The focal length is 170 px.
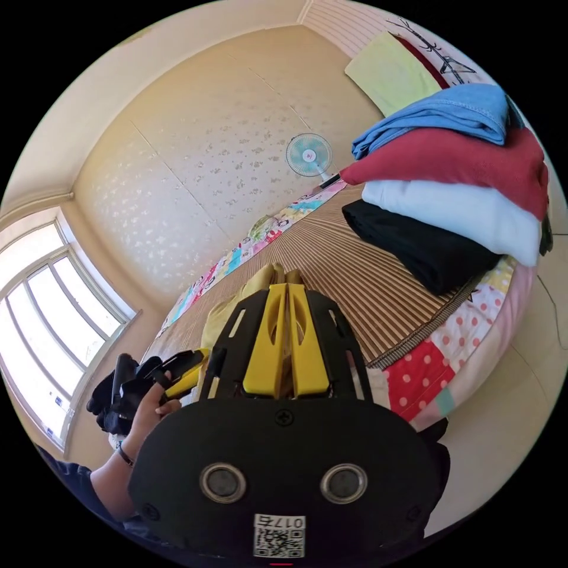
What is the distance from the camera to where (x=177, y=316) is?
3.908 feet

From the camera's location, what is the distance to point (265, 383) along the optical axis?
61 millimetres

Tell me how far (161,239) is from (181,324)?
4.257 ft

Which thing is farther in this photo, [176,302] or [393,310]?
[176,302]

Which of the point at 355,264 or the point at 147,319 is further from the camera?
the point at 147,319

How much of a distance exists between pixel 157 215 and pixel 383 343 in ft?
7.07

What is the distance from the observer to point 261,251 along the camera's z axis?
0.94 m

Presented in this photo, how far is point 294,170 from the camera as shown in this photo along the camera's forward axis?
4.140ft

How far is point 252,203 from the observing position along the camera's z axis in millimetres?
1547

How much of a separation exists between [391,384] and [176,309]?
1774 millimetres

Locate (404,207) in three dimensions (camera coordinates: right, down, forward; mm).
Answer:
(205, -142, 222)

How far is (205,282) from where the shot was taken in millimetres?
1364

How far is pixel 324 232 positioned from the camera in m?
0.55

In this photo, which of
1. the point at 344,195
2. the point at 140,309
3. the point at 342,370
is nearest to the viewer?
the point at 342,370

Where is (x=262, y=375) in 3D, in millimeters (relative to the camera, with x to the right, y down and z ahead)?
(-9, 35, 63)

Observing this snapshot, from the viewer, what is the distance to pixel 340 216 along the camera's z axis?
571mm

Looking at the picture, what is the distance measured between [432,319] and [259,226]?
4.694 feet

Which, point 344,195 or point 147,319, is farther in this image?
point 147,319

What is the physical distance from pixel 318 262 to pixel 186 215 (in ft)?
5.62

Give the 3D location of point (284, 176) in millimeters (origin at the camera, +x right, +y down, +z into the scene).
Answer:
(-10, -1146, 1452)

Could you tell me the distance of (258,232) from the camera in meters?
1.32

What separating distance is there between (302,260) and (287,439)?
0.48 meters

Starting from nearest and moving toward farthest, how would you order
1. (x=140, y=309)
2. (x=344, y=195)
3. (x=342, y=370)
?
(x=342, y=370)
(x=344, y=195)
(x=140, y=309)
